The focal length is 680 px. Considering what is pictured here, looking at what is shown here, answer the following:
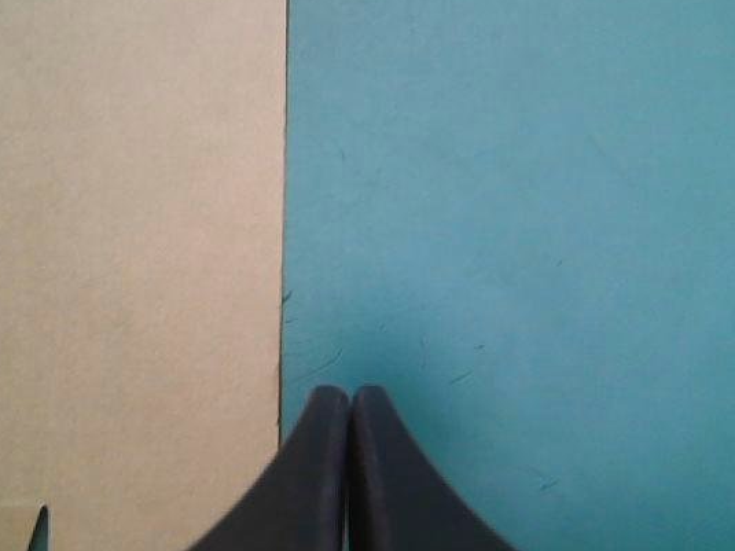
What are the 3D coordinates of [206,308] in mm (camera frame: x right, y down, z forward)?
(-72, 15, 303)

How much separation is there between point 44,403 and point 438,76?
0.760 feet

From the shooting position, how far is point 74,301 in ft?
0.998

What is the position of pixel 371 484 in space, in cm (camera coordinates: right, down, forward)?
(0.0, 2.7, 8.7)

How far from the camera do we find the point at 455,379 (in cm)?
29.9

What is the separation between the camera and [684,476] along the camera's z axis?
293mm

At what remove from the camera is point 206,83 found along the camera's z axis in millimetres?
316

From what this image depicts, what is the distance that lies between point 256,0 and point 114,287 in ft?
0.495

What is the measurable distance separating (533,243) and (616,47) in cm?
10.0

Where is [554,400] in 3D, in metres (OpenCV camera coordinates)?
(0.080, 0.054, 0.297)

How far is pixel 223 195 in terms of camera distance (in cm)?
31.0

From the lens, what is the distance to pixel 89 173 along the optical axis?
31.1 centimetres

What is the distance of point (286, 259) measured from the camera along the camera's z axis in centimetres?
30.6

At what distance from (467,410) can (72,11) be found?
0.863 ft

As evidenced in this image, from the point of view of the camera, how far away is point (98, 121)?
31.4 centimetres

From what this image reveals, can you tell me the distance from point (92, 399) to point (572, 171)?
0.777 feet

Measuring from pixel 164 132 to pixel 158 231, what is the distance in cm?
4.7

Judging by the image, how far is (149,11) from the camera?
1.052 ft
